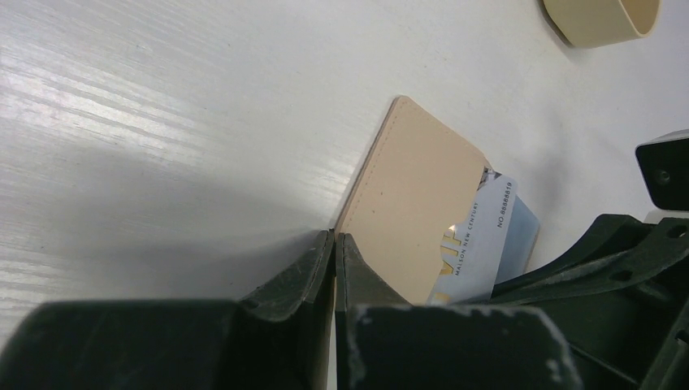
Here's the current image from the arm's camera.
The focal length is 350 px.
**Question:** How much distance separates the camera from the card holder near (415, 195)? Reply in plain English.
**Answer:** Estimated at 0.178 meters.

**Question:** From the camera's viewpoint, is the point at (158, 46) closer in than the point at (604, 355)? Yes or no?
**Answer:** Yes

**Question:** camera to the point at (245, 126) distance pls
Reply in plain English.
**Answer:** It's 0.130 meters away.

